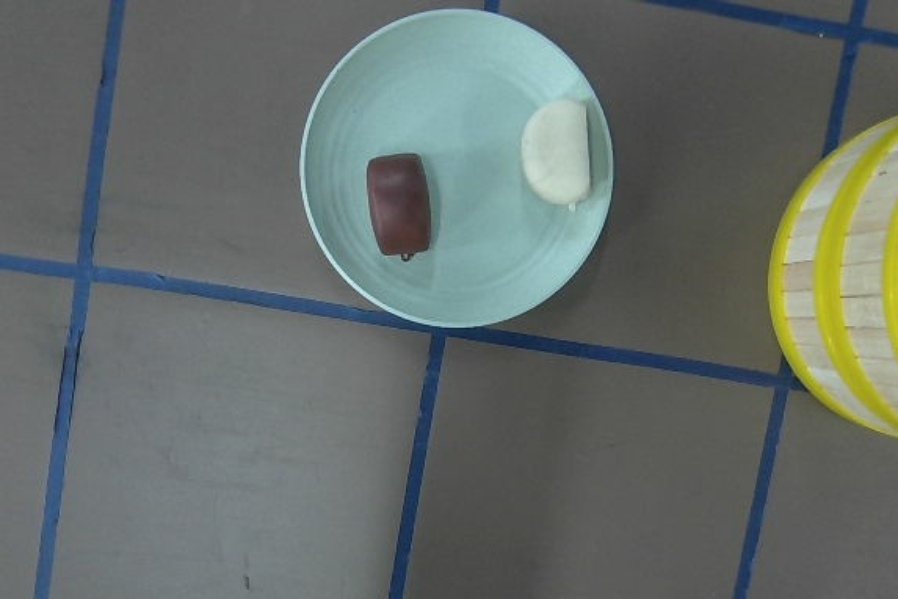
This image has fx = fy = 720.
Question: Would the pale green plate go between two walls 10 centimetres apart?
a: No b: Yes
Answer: a

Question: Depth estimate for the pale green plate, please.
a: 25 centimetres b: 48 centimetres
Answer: b

